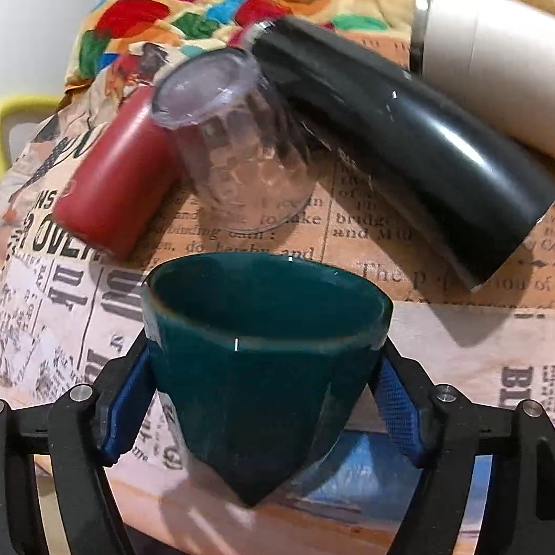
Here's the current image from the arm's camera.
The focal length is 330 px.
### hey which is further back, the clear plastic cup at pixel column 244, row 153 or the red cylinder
The red cylinder.

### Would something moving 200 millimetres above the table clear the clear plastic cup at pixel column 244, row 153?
Yes.

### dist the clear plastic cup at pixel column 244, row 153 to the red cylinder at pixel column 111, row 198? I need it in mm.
Around 88 millimetres.

